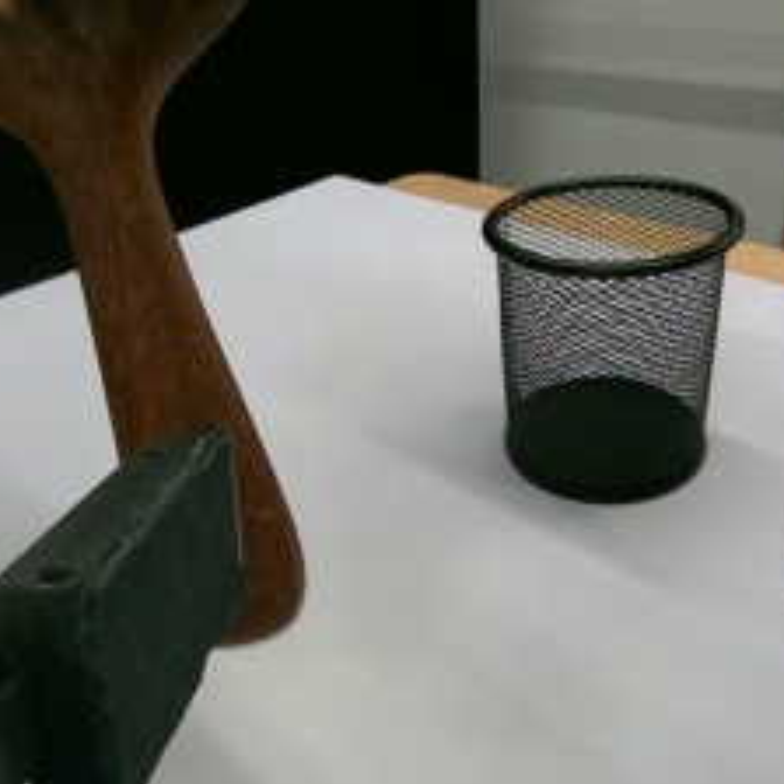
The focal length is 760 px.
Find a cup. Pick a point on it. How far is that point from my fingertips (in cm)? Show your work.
Where the fingertips would meet: at (517, 463), depth ≈ 11.2 cm
Cup: at (579, 320), depth ≈ 24.8 cm
Forward = object depth - fingertip depth = 24.8 - 11.2 = 13.6 cm
Right of the fingertips ≈ 3.1 cm
Down from the fingertips ≈ -3.9 cm
Straight-line distance = √(forward² + right² + down²) = √(13.6² + 3.1² + (-3.9)²) = 14.5 cm
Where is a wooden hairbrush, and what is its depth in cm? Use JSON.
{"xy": [54, 68], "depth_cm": 12.9}
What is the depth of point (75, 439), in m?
0.352
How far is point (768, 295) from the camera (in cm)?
41.9
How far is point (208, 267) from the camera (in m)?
0.510
